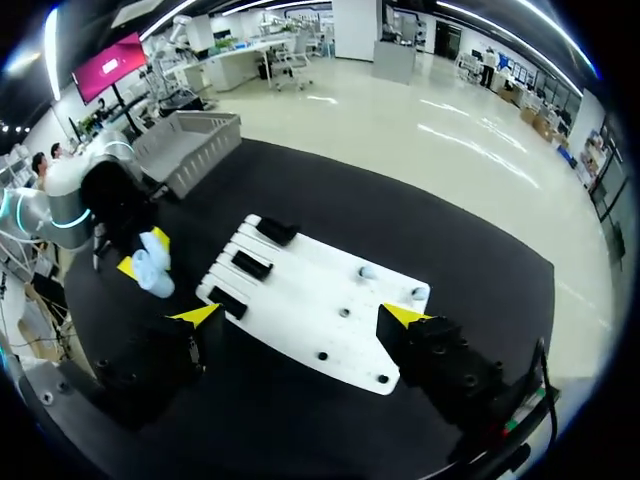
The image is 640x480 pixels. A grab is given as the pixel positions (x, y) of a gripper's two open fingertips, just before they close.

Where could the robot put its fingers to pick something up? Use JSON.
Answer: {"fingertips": [[416, 305], [422, 284]]}

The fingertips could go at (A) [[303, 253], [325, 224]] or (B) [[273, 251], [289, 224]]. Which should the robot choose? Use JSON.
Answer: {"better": "B", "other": "slips"}

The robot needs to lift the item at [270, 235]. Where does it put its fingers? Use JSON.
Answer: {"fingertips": [[272, 215], [291, 258]]}

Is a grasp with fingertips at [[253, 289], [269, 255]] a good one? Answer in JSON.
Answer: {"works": true}

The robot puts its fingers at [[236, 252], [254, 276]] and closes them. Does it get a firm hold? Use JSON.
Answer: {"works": false, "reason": "finger_hits_object"}

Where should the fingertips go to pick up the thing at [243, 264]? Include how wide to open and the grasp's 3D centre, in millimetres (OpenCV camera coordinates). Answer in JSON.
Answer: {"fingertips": [[247, 282], [263, 257]], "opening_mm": 41, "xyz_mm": [-71, 49, 279]}

